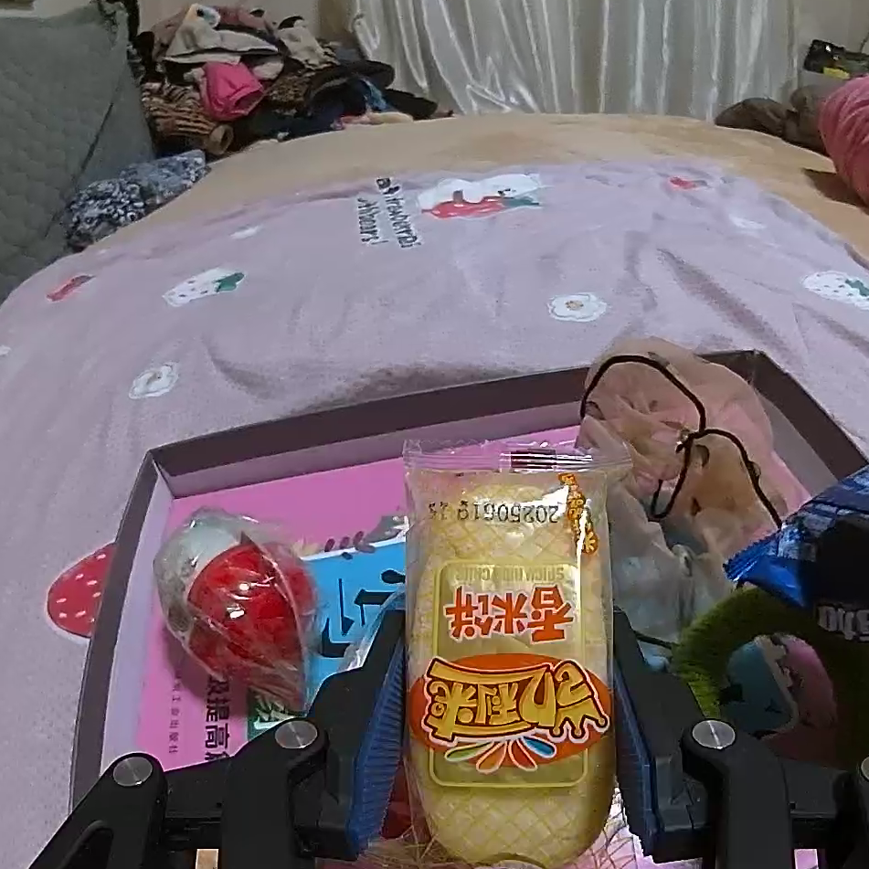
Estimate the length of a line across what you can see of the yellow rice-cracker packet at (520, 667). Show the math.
Real span ≈ 3.7 cm
Opposite edges: (408, 666), (609, 668)
Span in the image = sqrt((609 - 408)^2 + (668 - 666)^2) = 201 px
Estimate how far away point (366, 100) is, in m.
1.38
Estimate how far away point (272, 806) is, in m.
0.06
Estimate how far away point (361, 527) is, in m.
0.23
